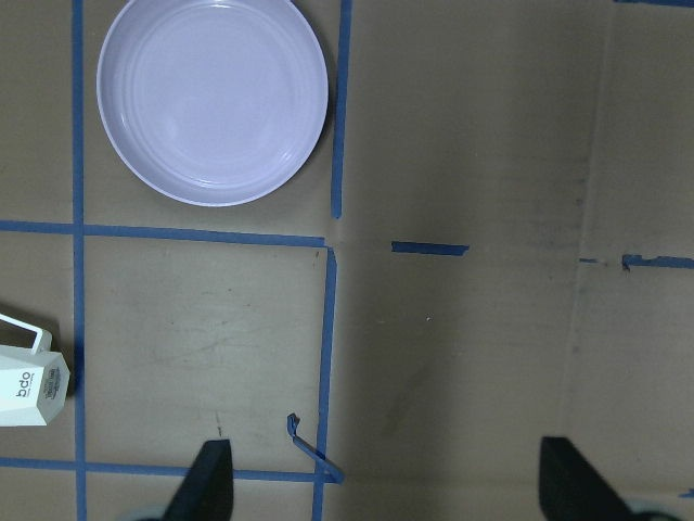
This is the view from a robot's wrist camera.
Shift needed to aim at the plate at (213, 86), excluding any forward motion? I need it in cm.
Left 13.6 cm, then up 18.5 cm

how far ahead of the gripper tips is the plate along its axis
I need it in cm.
31.3 cm

